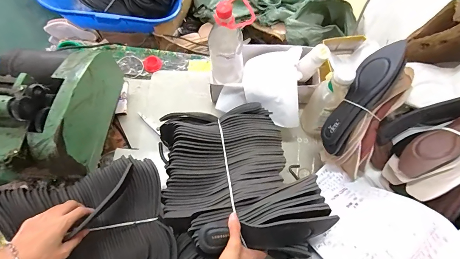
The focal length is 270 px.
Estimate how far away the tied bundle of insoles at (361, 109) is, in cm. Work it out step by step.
Endpoints: (406, 40), (332, 164)
Physical span ≈ 30.9 cm
Span in the image = √((406 − 332)² + (164 − 40)²) = 144 px
Distance = focal length × physical span ÷ span in the image = 270 × 30.9 ÷ 144 = 57.9 cm
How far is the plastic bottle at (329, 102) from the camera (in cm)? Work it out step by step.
Endpoints: (349, 65), (306, 133)
Physical span ≈ 19.1 cm
Span in the image = √((349 − 306)² + (133 − 65)²) = 80 px
Distance = focal length × physical span ÷ span in the image = 270 × 19.1 ÷ 80 = 64.5 cm
